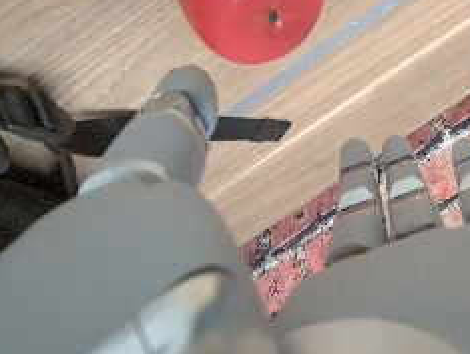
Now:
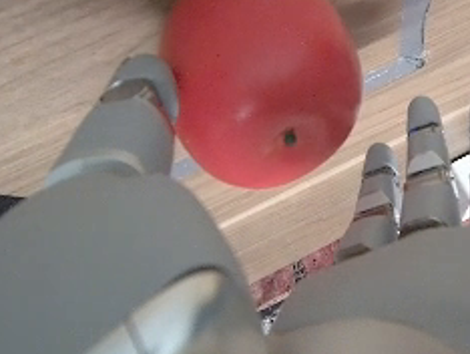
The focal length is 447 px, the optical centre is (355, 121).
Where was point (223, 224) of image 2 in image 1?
[311, 125]
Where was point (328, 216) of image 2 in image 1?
[393, 113]
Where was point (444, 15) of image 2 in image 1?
out of view
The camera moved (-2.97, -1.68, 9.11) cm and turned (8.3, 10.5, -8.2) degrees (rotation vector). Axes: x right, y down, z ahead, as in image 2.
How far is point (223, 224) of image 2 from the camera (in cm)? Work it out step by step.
Match in image 1: (311, 125)
Lens distortion: small, but non-square pixels can throw off triangulation
Depth by eye ≈ 34.8 cm
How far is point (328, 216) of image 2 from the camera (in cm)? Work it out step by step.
Match in image 1: (393, 113)
Lens distortion: small, but non-square pixels can throw off triangulation
Depth by eye ≈ 43.6 cm
